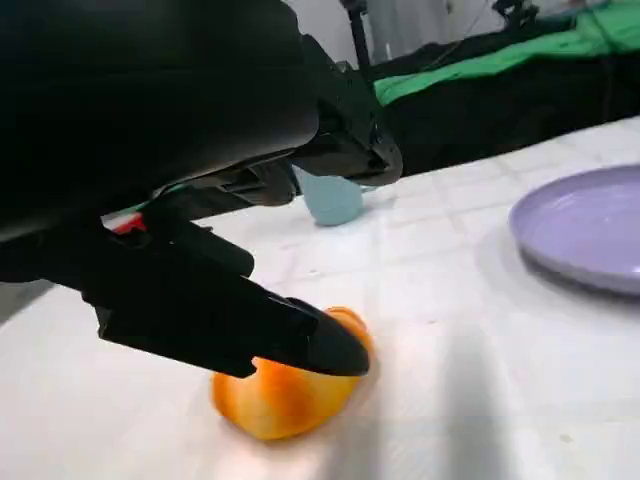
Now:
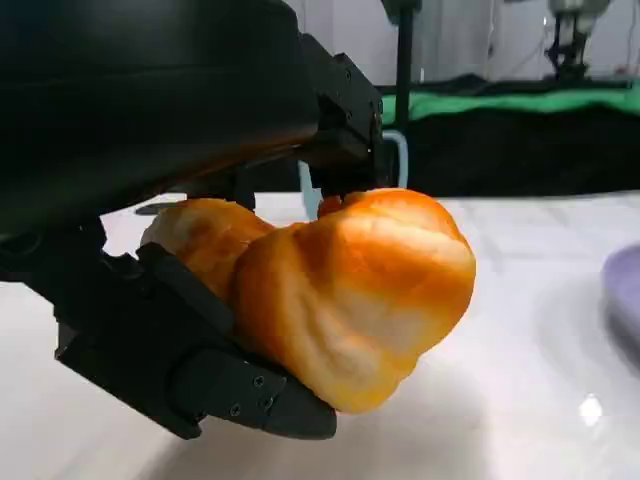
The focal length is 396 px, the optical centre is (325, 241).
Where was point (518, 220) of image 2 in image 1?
[476, 179]
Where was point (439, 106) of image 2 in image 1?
[404, 88]
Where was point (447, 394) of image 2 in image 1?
[415, 314]
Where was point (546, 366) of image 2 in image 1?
[478, 285]
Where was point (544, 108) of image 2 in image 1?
[493, 70]
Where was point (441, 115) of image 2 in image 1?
[405, 97]
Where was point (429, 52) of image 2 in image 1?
[392, 20]
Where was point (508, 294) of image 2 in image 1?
[460, 243]
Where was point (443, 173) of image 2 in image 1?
[416, 146]
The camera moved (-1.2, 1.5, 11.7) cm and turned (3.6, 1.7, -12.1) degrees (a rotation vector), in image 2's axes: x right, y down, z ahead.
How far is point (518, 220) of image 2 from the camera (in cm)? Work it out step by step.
In image 1: (476, 179)
Lens distortion: small
Corrected for the turn = (476, 179) rotated by (-3.6, -1.7, 12.1) degrees = (469, 236)
Parallax in x = 469 − 518 = -49 px
Pixels from centre = 469 − 325 = 144 px
Depth = (focal length × move right − pixels from centre × move ahead) ÷ parallax = (396 × (-1.2) − 144 × 11.7) ÷ (-49) = (-475.2 − 1684.8) ÷ (-49) = -2160 ÷ (-49) = 44.1 cm
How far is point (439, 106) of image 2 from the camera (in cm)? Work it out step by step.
In image 1: (404, 88)
Lens distortion: small
Corrected for the turn = (404, 88) rotated by (-3.6, -1.7, 12.1) degrees = (417, 135)
Parallax in y = 135 − 106 = 29 px
Pixels from centre = 135 − 241 = -106 px
Depth = (focal length × move down − pixels from centre × move ahead) ÷ parallax = (396 × 1.5 − (-106) × 11.7) ÷ 29 = (594 − (-1240.2)) ÷ 29 = 1834.2 ÷ 29 = 63.2 cm
